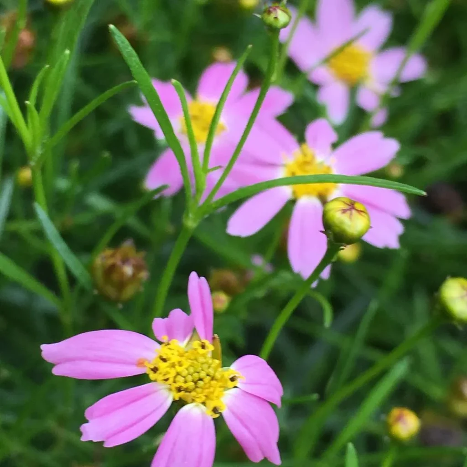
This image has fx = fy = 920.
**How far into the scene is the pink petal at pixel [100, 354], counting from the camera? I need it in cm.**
8.7 cm

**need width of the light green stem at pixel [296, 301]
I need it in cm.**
0.1 cm

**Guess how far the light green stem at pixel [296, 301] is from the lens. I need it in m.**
0.091 m

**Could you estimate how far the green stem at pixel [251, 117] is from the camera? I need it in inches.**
3.5 in

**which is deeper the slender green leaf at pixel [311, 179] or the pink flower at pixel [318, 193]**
the pink flower

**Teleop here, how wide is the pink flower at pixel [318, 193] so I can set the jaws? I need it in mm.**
20 mm

